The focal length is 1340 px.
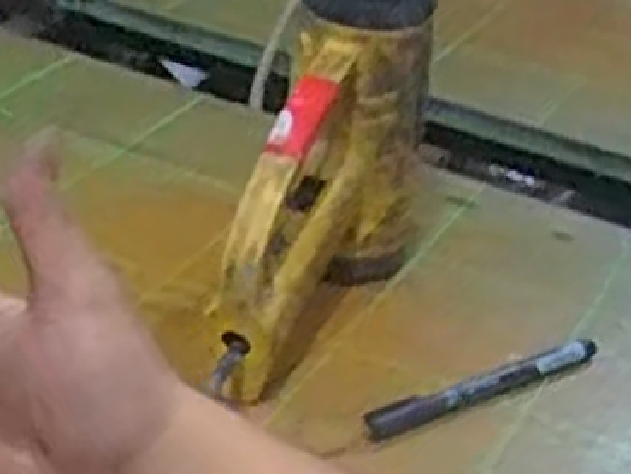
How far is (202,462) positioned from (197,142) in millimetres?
481

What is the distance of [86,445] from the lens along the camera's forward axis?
15.92 inches

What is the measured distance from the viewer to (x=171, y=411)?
39.8 cm

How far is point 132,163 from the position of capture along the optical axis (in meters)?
0.821

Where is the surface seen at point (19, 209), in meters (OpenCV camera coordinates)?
(-0.085, -0.008, 0.396)

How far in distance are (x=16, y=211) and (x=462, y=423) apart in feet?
0.967

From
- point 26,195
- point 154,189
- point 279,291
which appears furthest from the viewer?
point 154,189

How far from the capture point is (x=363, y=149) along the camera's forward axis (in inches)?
26.96

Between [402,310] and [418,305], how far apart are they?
0.040 ft

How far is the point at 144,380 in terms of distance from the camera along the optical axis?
0.399 meters

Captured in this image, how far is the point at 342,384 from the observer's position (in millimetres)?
648

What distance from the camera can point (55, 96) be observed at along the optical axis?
89.8cm

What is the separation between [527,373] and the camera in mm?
666

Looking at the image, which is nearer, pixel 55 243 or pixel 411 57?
pixel 55 243

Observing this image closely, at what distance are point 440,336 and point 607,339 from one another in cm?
9.3

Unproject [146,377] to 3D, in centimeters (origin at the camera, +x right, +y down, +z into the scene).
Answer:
(-4.9, 4.1, 39.9)

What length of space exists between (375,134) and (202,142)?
0.665 ft

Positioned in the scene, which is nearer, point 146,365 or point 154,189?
point 146,365

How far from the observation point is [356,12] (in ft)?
2.180

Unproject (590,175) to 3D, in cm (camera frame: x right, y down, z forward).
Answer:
(19.5, -4.4, 93.8)

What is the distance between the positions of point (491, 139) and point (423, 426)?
1.251 ft

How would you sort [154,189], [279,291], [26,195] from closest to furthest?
[26,195], [279,291], [154,189]
